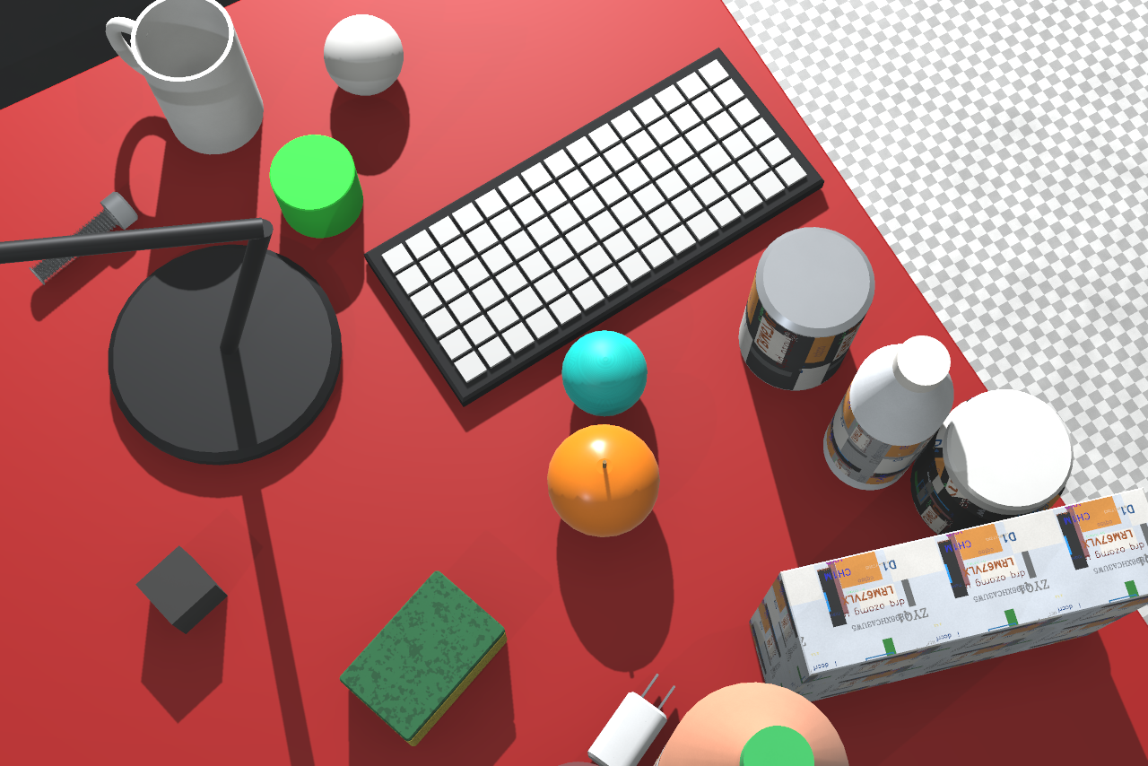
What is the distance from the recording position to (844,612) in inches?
31.75

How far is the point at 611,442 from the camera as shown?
93.5 cm

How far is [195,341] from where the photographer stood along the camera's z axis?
1006 mm

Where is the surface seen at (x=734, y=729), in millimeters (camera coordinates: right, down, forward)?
(73, 156, 672)

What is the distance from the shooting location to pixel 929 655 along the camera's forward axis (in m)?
0.841

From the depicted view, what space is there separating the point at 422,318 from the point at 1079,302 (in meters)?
1.128

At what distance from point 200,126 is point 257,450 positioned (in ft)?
0.766

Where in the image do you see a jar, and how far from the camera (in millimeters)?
(992, 462), 897 millimeters

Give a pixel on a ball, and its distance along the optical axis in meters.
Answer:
(604, 373), 0.959 meters

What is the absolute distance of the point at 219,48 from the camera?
105.8 centimetres

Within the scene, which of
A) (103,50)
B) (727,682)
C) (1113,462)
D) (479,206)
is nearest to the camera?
(727,682)

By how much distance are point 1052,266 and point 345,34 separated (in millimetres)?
1142

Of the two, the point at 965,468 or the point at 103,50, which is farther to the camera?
the point at 103,50

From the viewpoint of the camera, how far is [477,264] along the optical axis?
40.38 inches

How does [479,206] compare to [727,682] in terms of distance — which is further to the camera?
[479,206]

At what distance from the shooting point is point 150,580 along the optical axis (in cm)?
93.4

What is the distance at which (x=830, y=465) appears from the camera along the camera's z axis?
0.990 m

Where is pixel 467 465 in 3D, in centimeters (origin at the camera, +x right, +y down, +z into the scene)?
(-7.1, 5.5, 99.6)

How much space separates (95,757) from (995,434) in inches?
23.33
